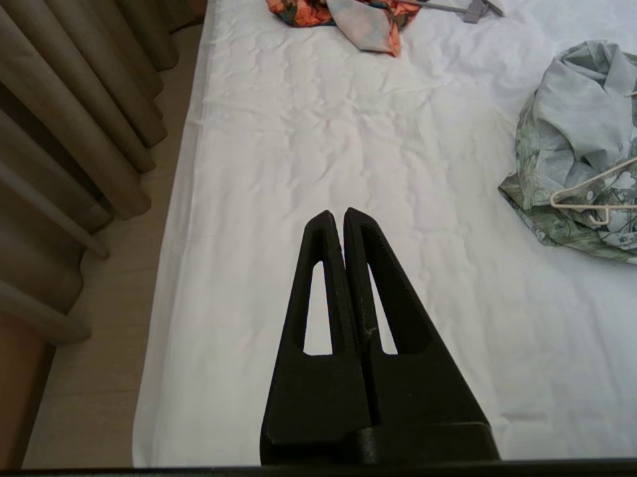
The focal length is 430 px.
Q1. Give the depth of the point at <468, 125> relative to the camera. Measure in centimetres.
A1. 74.5

Q2. What is the depth value of the point at <345, 113>, in centimetres?
A2. 81.7

Q3. Where along the depth axis is the point at <13, 218>, counting from the camera, in centimetres?
A3. 117.3

Q4. Give the depth of the point at <203, 406> relative to the camera. Measure in centimetres.
A4. 58.4

Q5. What distance separates the point at <22, 224> from the camera, in centimetres?
A5. 121.5

Q6. depth of the point at <320, 122>
Measure in centimetres.
A6. 81.8

Q7. So how far away from us is the point at <192, 277> in this picture, in centimetres?
A7. 69.8

